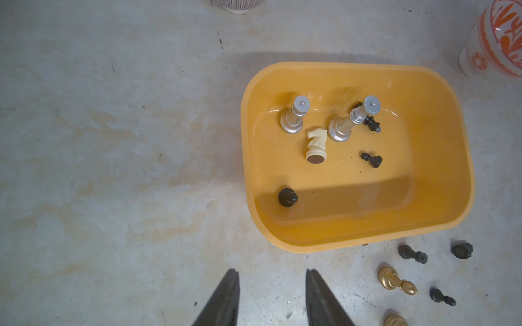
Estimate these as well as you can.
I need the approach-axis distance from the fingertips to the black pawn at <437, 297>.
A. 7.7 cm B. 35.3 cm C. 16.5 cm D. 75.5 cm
A
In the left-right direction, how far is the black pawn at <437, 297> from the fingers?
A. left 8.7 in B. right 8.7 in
B
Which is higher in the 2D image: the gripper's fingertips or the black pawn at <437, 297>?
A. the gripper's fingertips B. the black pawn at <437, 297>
A
